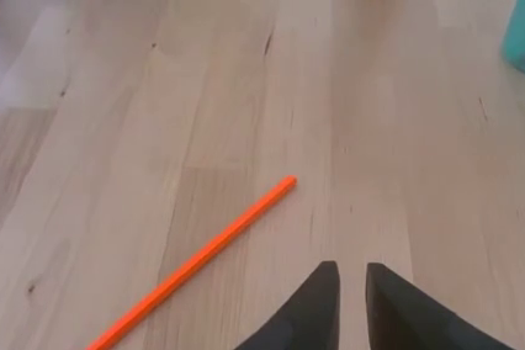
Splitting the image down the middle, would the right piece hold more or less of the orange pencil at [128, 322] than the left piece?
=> Less
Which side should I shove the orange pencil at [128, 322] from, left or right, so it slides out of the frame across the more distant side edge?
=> Left
